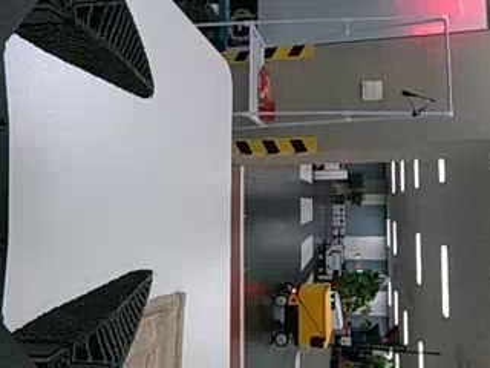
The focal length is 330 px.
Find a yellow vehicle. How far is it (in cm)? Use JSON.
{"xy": [310, 302], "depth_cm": 430.7}
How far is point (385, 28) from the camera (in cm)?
209.5
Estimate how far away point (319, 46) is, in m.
2.199
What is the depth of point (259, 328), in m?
3.852
